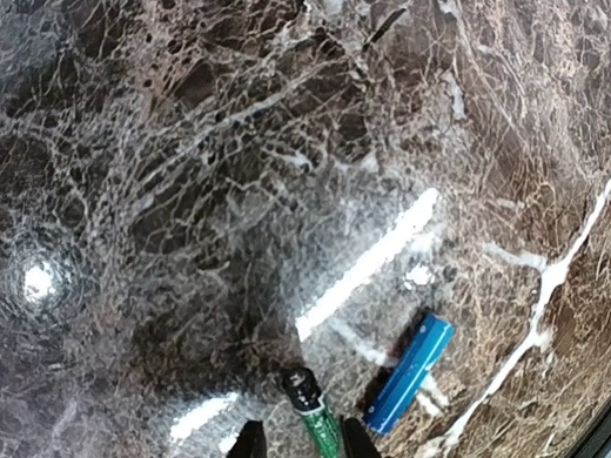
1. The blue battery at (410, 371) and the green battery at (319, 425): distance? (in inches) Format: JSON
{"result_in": 1.3}
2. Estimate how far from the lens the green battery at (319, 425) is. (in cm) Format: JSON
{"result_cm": 11.2}
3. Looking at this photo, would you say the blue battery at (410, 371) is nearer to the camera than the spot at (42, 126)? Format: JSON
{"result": false}
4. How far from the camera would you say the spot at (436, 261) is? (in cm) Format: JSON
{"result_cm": 12.4}
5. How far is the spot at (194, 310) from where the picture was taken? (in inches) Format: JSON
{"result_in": 4.2}
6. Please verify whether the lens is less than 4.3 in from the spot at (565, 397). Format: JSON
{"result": false}
